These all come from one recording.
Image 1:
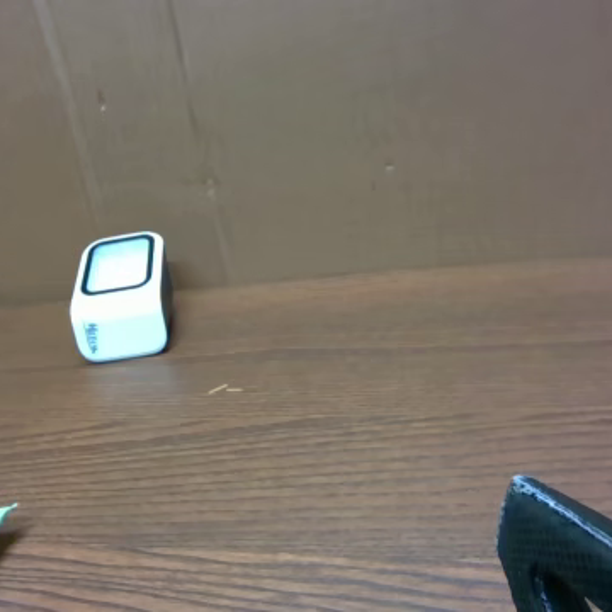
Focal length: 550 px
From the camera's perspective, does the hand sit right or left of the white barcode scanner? Right
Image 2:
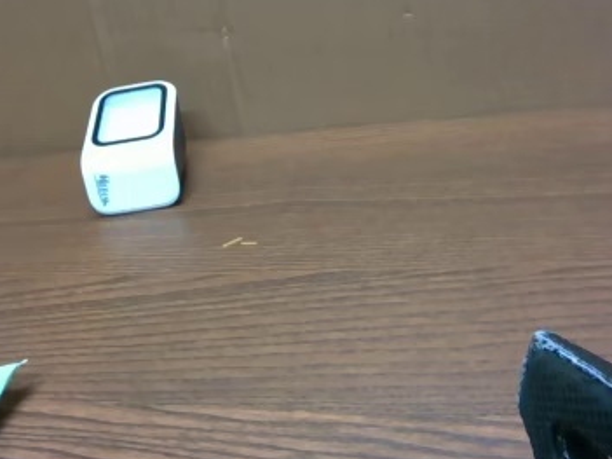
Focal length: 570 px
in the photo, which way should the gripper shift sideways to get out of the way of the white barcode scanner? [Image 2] Right
